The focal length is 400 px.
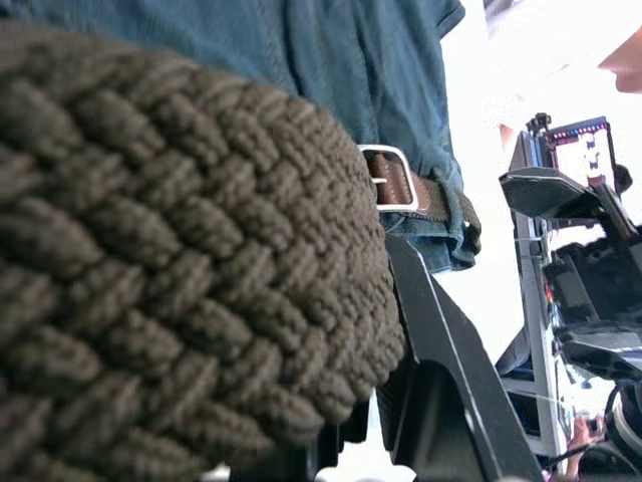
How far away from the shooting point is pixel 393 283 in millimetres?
69

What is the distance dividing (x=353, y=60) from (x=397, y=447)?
0.249m

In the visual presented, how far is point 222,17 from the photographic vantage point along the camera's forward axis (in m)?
0.177

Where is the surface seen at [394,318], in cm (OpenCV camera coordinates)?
(1.2, 1.3, 6.1)

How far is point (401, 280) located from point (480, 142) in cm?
57.8

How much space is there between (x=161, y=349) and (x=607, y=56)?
115.0 centimetres

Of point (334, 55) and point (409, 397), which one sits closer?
point (409, 397)

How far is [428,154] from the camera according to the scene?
307 millimetres

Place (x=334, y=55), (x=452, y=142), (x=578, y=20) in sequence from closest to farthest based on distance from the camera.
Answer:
1. (x=334, y=55)
2. (x=452, y=142)
3. (x=578, y=20)

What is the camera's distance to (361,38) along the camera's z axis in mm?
275

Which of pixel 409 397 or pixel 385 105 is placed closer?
pixel 409 397

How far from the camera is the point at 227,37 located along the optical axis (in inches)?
7.01

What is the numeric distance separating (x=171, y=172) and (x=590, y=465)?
1.258ft

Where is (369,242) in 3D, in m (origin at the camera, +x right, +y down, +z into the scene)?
(0.007, 0.001, 0.059)

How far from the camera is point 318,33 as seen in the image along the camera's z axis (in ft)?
0.776

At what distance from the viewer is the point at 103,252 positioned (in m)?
0.040

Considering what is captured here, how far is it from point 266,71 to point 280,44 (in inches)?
0.98

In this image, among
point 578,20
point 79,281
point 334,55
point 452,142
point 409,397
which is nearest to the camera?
point 79,281

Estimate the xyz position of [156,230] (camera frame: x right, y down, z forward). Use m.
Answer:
(-0.018, -0.001, 0.042)

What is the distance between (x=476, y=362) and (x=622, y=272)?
20.5cm

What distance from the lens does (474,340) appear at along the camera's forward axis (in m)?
0.064

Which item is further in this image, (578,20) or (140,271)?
(578,20)

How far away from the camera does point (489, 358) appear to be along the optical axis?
6.2cm
